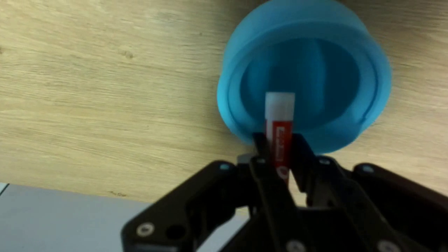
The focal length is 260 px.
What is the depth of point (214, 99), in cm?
25.7
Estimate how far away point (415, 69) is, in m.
0.216
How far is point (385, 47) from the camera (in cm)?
20.5
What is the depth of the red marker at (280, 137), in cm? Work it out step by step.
Real size ≈ 1.6 cm
Endpoints: (266, 137), (291, 138)
Size in pixels = sqrt((291 - 266)^2 + (138 - 137)^2) = 25 px
Depth = focal length * real size / size in pixels = 260 * 1.6 / 25 = 16.6 cm
